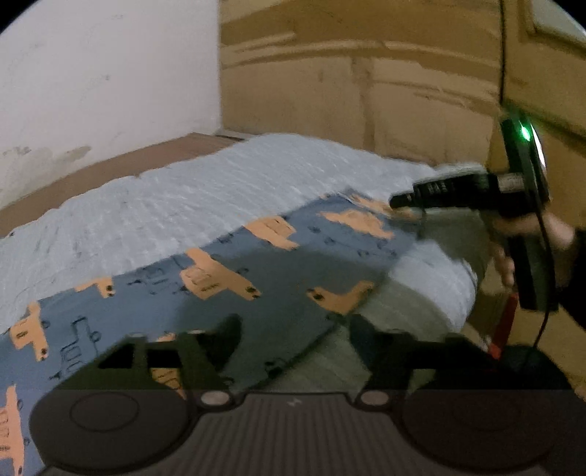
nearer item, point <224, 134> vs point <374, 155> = point <374, 155>
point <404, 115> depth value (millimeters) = 667
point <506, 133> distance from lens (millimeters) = 195
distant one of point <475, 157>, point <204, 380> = point <475, 157>
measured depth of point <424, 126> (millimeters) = 640
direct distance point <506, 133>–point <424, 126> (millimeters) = 526
